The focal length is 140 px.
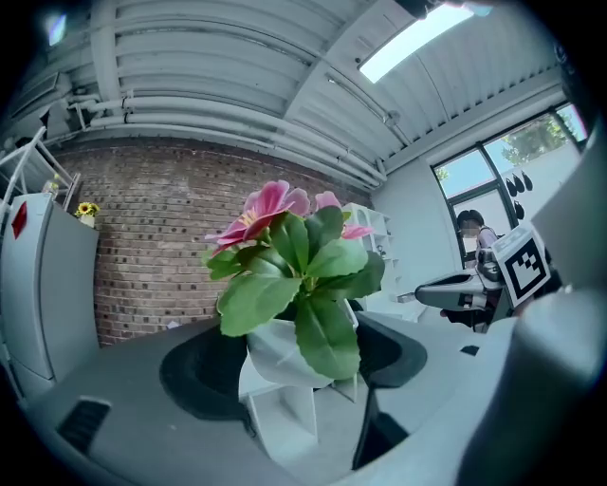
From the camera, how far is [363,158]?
2.158m

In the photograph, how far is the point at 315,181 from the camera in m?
1.802

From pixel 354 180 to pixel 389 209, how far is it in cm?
78.5

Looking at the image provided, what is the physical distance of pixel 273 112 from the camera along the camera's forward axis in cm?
126.5

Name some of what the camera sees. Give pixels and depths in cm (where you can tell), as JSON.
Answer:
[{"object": "leaves", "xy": [303, 276]}, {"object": "white pot", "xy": [282, 356], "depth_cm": 8.5}]

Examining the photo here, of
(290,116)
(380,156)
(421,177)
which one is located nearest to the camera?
(290,116)

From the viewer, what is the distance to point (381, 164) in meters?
2.209

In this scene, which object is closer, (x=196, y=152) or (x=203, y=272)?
(x=203, y=272)

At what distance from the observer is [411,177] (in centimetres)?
190.1

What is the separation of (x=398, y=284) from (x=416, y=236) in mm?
767

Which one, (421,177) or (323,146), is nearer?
(323,146)

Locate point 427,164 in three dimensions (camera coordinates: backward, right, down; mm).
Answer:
(-1657, 1945, -1234)

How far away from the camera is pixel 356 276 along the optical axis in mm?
87

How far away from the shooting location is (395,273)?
1.875 m

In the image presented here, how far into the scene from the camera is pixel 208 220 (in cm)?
99.9

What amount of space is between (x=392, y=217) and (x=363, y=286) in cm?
259.7

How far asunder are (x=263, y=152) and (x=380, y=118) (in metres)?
1.634

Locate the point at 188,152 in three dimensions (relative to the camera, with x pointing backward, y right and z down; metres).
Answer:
(-0.992, -1.077, -0.854)
